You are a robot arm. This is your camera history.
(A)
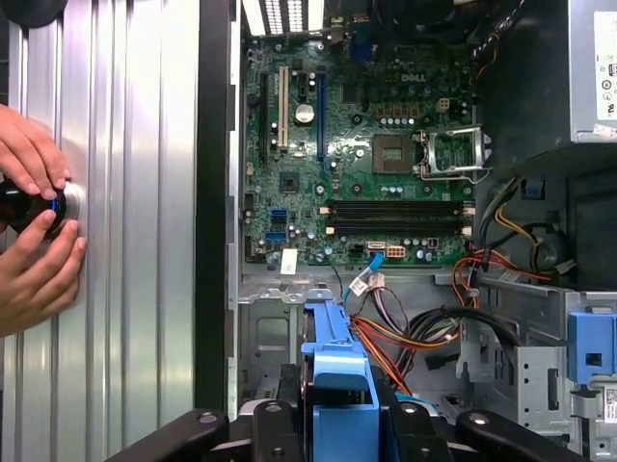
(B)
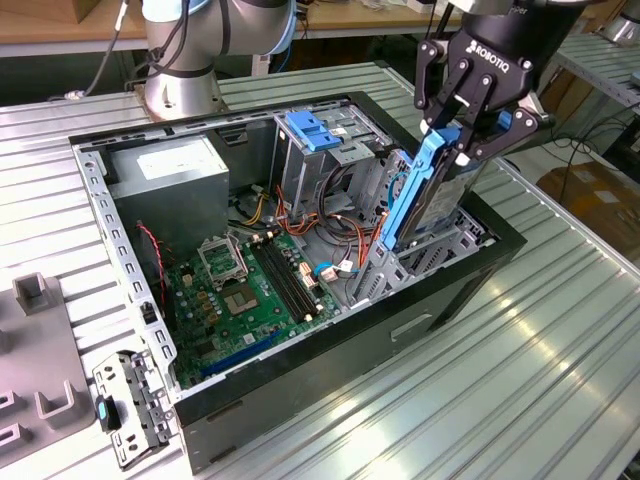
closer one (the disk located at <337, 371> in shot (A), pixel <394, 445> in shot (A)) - Pixel <394, 445> in shot (A).
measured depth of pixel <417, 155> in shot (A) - 40.7 cm.
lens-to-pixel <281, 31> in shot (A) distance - 39.5 cm.
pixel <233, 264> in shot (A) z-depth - 25.6 cm.
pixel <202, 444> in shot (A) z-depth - 9.5 cm.
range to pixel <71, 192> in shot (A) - 41.9 cm.
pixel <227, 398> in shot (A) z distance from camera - 25.1 cm.
